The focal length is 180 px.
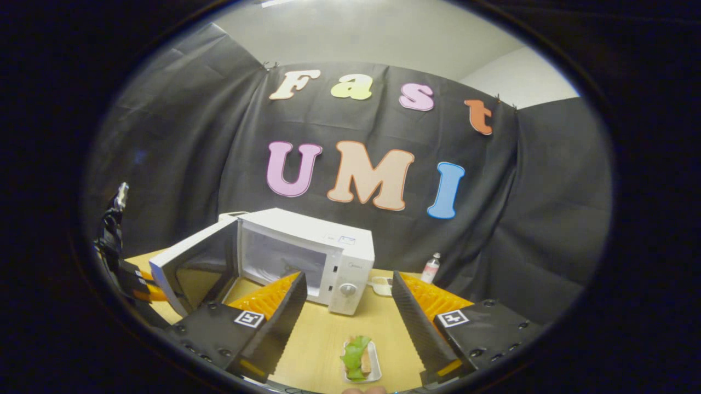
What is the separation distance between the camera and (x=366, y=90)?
803mm

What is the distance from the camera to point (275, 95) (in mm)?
816

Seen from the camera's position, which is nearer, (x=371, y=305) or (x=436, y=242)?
(x=371, y=305)

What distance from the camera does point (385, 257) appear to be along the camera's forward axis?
825 millimetres

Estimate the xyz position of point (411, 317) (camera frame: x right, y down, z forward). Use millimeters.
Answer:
(38, 85, 85)

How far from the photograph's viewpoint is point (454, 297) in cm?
8.6

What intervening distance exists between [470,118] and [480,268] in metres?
1.031

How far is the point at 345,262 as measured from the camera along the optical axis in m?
0.408

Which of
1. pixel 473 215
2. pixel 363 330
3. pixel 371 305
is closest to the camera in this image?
pixel 363 330

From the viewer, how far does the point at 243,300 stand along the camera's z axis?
0.261 ft

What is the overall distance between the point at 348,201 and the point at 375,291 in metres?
0.469

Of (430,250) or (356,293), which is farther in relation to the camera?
(430,250)

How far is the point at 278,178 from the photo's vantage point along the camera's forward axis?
33.00 inches

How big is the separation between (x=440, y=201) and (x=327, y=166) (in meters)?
0.589

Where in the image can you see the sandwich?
(358,358)

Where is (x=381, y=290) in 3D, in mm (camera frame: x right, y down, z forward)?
(118, 410, 616)

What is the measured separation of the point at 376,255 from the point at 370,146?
60.8 cm

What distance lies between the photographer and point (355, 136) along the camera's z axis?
2.656 feet
